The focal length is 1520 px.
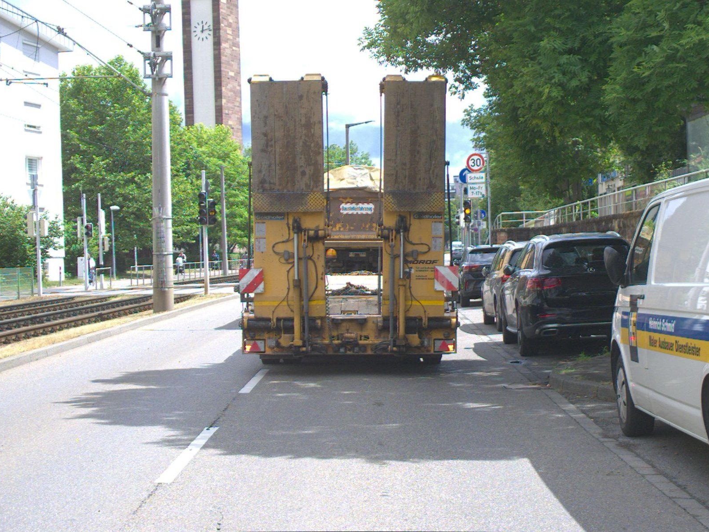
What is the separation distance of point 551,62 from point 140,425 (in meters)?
5.05

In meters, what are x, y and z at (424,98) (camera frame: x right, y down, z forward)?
(0.79, -1.89, 17.25)

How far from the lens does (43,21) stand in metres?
75.1

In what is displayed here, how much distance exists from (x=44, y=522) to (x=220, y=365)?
11748 millimetres

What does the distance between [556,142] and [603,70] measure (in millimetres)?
2898

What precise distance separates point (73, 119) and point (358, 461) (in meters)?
70.6

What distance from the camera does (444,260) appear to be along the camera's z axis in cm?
1741

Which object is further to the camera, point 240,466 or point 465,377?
point 465,377

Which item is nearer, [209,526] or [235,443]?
[209,526]

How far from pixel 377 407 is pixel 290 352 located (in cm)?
301

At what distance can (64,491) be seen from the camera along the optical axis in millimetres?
9612

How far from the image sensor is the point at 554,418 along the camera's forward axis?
13679 mm

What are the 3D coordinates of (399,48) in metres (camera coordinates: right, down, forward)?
(0.59, -2.81, 19.70)

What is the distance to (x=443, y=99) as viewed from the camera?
17232mm

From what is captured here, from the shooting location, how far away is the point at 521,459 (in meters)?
11.1

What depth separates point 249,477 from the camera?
33.8 feet

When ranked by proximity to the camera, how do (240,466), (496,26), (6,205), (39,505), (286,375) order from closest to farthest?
1. (39,505)
2. (240,466)
3. (496,26)
4. (286,375)
5. (6,205)

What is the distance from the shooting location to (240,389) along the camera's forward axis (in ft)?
55.0

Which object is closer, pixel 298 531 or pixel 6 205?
pixel 298 531

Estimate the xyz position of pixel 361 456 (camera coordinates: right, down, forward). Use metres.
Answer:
(0.06, 1.42, 11.33)

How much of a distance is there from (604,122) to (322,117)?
13.9ft

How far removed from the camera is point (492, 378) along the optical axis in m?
17.9

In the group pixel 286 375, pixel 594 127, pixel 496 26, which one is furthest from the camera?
pixel 286 375
